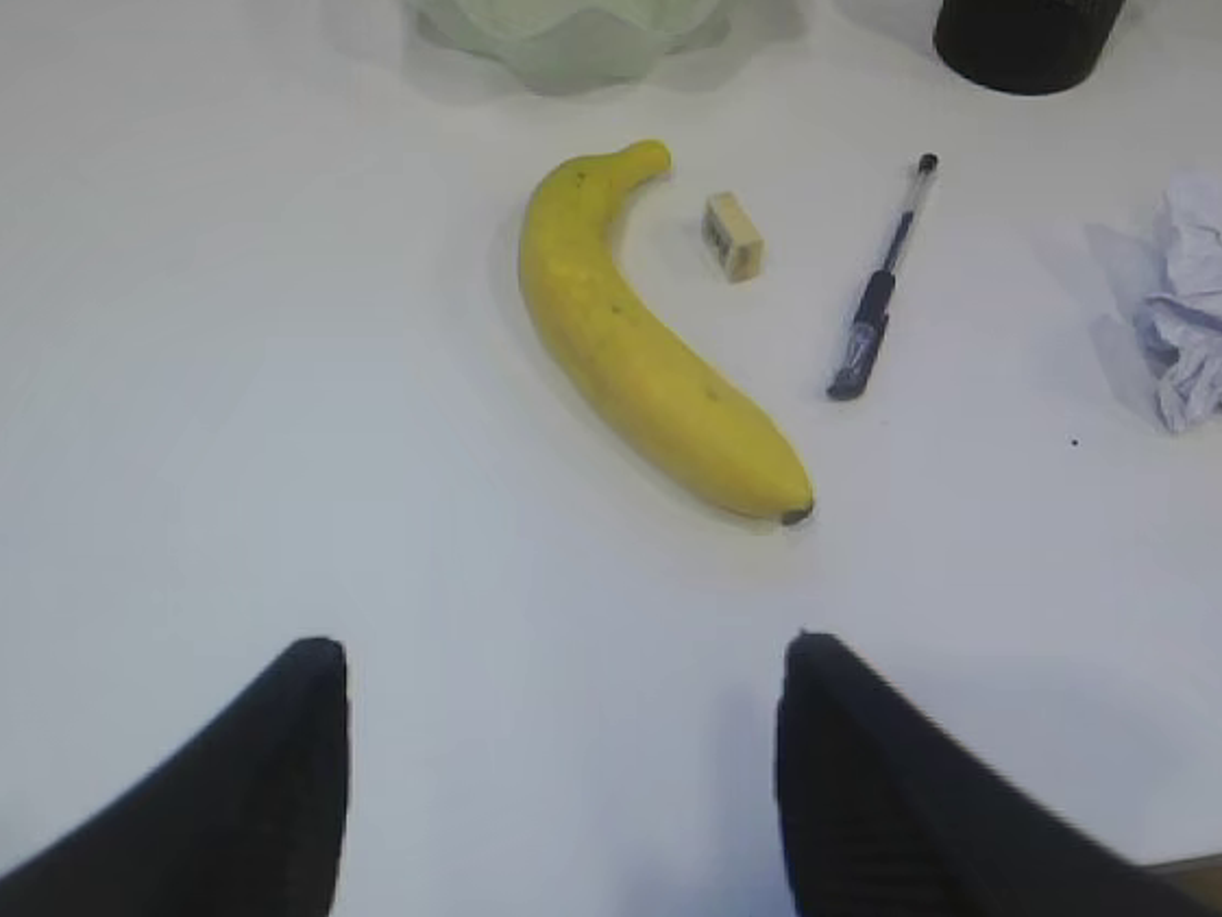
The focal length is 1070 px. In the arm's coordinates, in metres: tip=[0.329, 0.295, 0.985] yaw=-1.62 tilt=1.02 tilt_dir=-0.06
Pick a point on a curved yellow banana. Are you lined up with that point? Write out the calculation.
Curved yellow banana: pixel (656, 390)
Where the gripper would land if lowered straight down: below the image
Offset right in the image ≈ 0.040 m
Offset up in the image ≈ 0.193 m
Image right, in the arm's axes = (cos(yaw), sin(yaw)) = (cos(-1.62), sin(-1.62)) = (-0.049, -0.999)
Image up, in the arm's axes = (-sin(yaw), cos(yaw)) = (0.999, -0.049)
Move = offset right * image right + offset up * image up = 0.040 * (-0.049, -0.999) + 0.193 * (0.999, -0.049) = (0.191, -0.049) m
Goal = tip + move = (0.329, 0.295) + (0.191, -0.049) = (0.520, 0.246) m
Distance to move = sqrt(0.191^2 + (-0.049)^2) = 0.197 m
Lined up (within 0.02 m)? 0.197 >= 0.02, so no
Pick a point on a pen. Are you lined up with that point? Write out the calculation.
Pen: pixel (870, 323)
Where the gripper would land if lowered straight down: below the image
Offset right in the image ≈ 0.130 m
Offset up in the image ≈ 0.249 m
Image right, in the arm's axes = (cos(yaw), sin(yaw)) = (cos(-1.62), sin(-1.62)) = (-0.049, -0.999)
Image up, in the arm's axes = (-sin(yaw), cos(yaw)) = (0.999, -0.049)
Move = offset right * image right + offset up * image up = 0.130 * (-0.049, -0.999) + 0.249 * (0.999, -0.049) = (0.242, -0.142) m
Goal = tip + move = (0.329, 0.295) + (0.242, -0.142) = (0.571, 0.153) m
Distance to move = sqrt(0.242^2 + (-0.142)^2) = 0.281 m
Lined up (within 0.02 m)? 0.281 >= 0.02, so no
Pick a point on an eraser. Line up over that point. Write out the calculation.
Eraser: pixel (732, 238)
Where the gripper would land if lowered straight down: below the image
Offset right in the image ≈ 0.077 m
Offset up in the image ≈ 0.283 m
Image right, in the arm's axes = (cos(yaw), sin(yaw)) = (cos(-1.62), sin(-1.62)) = (-0.049, -0.999)
Image up, in the arm's axes = (-sin(yaw), cos(yaw)) = (0.999, -0.049)
Move = offset right * image right + offset up * image up = 0.077 * (-0.049, -0.999) + 0.283 * (0.999, -0.049) = (0.279, -0.091) m
Goal = tip + move = (0.329, 0.295) + (0.279, -0.091) = (0.608, 0.204) m
Distance to move = sqrt(0.279^2 + (-0.091)^2) = 0.293 m
Already lined up (within 0.02 m)? 0.293 >= 0.02, so no
